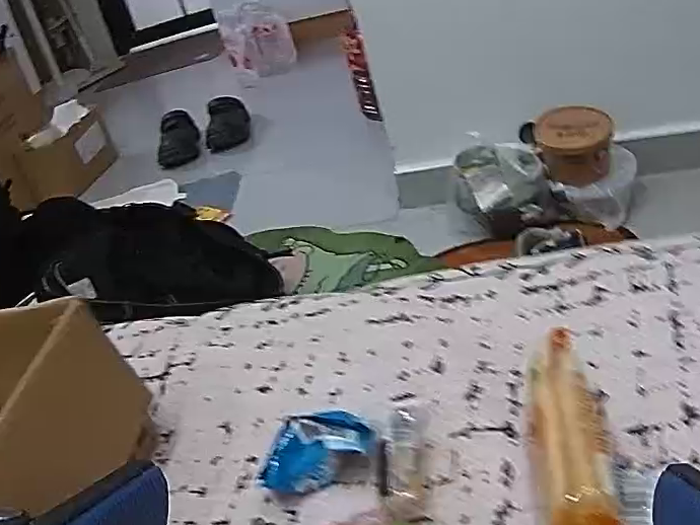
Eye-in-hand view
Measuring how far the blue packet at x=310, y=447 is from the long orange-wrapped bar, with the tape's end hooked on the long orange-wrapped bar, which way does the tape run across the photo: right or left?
Left.
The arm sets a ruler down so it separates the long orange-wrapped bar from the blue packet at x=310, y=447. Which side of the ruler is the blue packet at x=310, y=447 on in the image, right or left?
Left.
